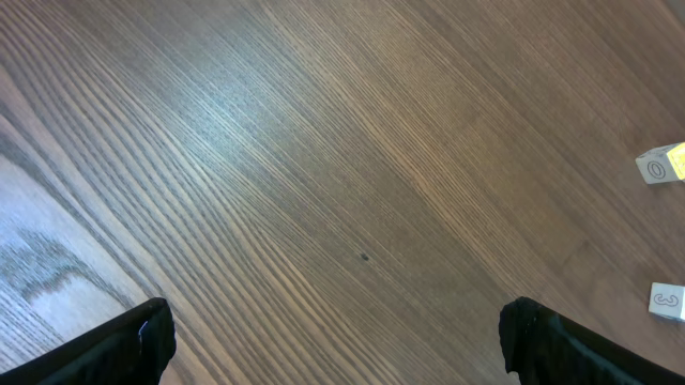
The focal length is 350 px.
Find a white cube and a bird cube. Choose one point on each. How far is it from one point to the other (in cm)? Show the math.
White cube: at (667, 297), depth ≈ 33.3 cm
Bird cube: at (659, 162), depth ≈ 34.3 cm
Difference in the image plane ≈ 13.3 cm
Depth difference = 34.3 - 33.3 = 1.0 cm
Total distance = √(difference in the image plane² + depth difference²) = √(13.3² + 1.0²) = 13.3 cm
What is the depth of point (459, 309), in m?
0.305
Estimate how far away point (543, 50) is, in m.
0.355
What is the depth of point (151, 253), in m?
0.260
